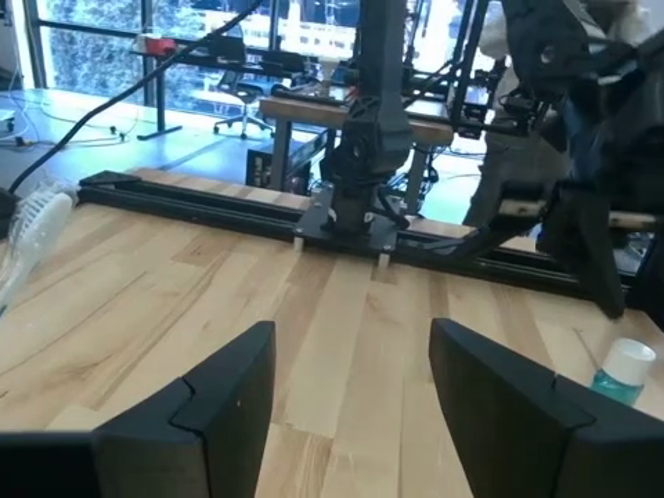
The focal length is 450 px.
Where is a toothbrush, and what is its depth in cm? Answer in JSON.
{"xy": [44, 208], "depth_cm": 19.4}
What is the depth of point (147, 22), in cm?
422.2
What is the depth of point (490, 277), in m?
0.537
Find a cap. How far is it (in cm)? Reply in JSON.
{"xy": [625, 365], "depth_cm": 27.0}
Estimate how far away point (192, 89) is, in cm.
426.1
